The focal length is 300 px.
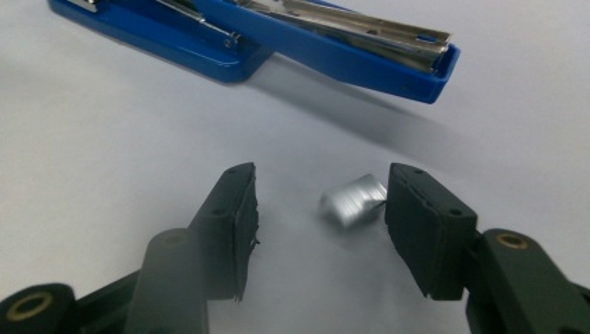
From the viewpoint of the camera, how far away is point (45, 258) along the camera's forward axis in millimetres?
99

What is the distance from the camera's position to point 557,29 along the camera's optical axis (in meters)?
0.184

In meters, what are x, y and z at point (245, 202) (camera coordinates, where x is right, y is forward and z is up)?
(-0.012, 0.076, -0.009)

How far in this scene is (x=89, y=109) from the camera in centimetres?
13.4

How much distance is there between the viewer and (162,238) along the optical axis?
0.062 m

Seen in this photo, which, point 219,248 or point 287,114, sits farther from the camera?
point 287,114

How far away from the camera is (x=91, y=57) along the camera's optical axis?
5.96 inches

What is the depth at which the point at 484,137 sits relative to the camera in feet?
0.448

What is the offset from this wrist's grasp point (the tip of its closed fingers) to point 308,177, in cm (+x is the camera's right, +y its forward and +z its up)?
(-0.3, 0.9, 0.2)

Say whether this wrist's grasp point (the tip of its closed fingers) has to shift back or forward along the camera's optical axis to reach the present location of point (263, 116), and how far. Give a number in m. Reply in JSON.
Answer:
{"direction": "forward", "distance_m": 0.024}

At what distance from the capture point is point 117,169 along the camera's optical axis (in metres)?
0.119

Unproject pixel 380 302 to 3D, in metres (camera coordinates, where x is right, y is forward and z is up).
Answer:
(0.028, 0.097, -0.044)

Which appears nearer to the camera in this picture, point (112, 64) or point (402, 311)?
point (402, 311)

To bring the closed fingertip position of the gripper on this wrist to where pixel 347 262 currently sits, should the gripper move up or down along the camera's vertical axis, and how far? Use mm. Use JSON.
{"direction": "down", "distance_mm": 26}

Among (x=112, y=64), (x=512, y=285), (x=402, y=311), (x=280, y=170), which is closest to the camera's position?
(x=512, y=285)

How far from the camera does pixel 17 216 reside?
10.6 centimetres

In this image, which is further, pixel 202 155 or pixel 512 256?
pixel 202 155

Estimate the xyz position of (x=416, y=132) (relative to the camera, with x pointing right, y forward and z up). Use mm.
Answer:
(55, 136, 15)

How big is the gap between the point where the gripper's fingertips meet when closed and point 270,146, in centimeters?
2.9

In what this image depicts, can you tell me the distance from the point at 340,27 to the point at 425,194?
0.240 feet

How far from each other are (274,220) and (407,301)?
0.169 feet

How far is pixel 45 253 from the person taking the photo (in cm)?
10.0

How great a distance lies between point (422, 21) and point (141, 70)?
16.2 cm

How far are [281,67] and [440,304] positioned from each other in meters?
0.123

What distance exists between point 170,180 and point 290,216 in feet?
0.160

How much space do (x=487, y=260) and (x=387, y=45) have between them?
7.9cm

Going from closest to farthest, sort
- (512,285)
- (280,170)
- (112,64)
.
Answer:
(512,285) < (280,170) < (112,64)
